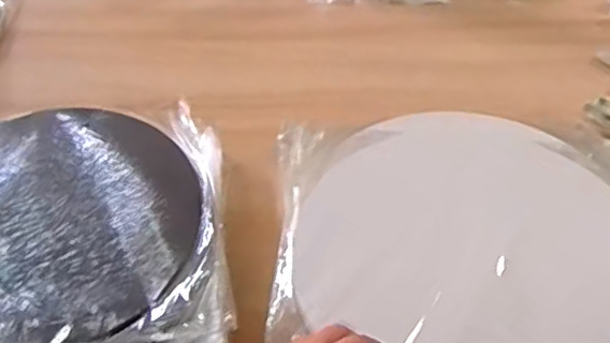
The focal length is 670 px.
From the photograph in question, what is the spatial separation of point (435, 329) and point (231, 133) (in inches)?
12.72

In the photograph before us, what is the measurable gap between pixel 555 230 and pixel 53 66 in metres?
0.61

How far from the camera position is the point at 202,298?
20.91 inches

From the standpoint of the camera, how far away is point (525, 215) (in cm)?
58.3

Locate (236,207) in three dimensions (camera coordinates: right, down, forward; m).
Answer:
(-0.070, 0.037, 0.670)

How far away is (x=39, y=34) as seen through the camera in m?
0.87

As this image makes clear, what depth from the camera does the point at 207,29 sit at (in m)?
0.90

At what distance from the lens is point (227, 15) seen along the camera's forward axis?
3.022 feet

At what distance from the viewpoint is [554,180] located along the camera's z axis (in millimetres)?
614

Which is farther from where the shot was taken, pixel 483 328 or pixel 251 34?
pixel 251 34

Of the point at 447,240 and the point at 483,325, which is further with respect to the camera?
the point at 447,240

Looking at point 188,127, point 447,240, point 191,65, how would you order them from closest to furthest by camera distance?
point 447,240, point 188,127, point 191,65

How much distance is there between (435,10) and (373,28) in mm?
86

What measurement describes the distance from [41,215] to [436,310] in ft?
1.16

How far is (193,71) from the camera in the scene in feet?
2.79

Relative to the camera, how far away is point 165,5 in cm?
93.2

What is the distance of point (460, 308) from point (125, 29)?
0.60 metres

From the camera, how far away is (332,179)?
0.64 m

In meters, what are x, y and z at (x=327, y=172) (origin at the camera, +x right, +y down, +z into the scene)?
(0.020, 0.001, 0.649)

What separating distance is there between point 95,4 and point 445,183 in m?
0.58

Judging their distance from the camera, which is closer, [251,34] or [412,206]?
[412,206]

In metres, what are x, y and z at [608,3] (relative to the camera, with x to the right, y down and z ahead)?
(0.381, -0.211, 0.897)

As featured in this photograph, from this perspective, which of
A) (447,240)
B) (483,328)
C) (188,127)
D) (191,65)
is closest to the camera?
(483,328)
